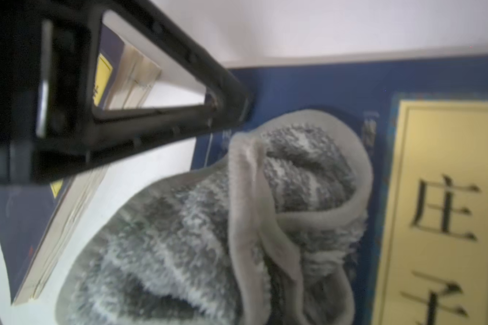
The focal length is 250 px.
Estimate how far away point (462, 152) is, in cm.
7.9
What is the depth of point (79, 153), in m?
0.079
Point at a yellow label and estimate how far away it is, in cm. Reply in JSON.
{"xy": [440, 281], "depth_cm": 7.8}
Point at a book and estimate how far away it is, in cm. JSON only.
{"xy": [472, 129], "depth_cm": 7.9}
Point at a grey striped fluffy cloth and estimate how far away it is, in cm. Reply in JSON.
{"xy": [214, 261], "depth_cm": 7.1}
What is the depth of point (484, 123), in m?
0.077
